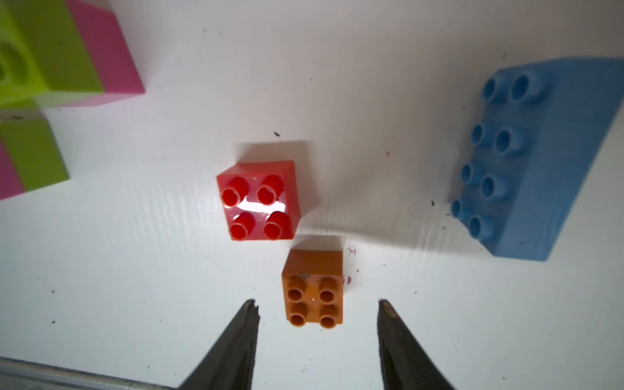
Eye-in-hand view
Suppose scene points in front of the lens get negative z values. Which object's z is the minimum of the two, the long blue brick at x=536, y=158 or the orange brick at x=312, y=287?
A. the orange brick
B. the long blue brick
A.
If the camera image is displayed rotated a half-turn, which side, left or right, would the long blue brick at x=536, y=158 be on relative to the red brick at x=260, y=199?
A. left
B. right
A.
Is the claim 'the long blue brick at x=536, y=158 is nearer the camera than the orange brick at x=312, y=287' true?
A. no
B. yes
B.
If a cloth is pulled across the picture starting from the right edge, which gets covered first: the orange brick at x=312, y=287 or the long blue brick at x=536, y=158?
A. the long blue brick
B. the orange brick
A.
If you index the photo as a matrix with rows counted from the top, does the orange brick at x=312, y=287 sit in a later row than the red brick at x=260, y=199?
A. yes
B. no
A.
